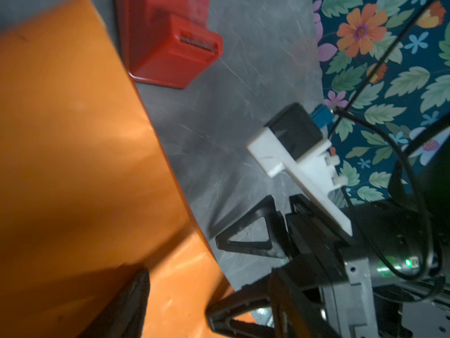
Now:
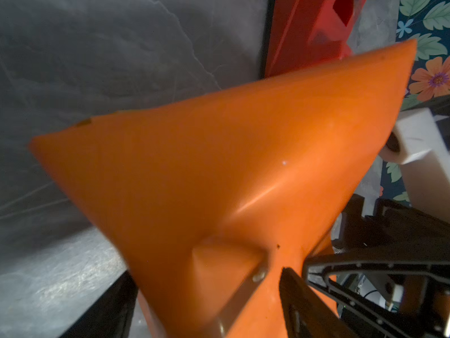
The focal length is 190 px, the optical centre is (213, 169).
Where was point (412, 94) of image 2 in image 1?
[341, 51]
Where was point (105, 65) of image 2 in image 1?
out of view
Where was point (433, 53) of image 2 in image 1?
[350, 6]
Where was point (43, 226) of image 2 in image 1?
out of view
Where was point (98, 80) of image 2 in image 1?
out of view
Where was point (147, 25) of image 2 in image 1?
out of view
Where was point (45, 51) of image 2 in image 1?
out of view
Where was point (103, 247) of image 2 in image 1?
out of view
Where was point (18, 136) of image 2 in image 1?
out of view
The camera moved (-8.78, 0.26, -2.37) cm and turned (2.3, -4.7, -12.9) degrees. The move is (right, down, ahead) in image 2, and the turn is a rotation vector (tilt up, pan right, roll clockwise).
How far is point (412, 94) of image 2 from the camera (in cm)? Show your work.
Same point in image 1: (341, 51)
Lens distortion: small, but non-square pixels can throw off triangulation
Estimated depth ≈ 45.3 cm
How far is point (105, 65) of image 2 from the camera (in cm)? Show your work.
Same point in image 1: out of view, so can't triangulate
Estimated depth ≈ 11.0 cm
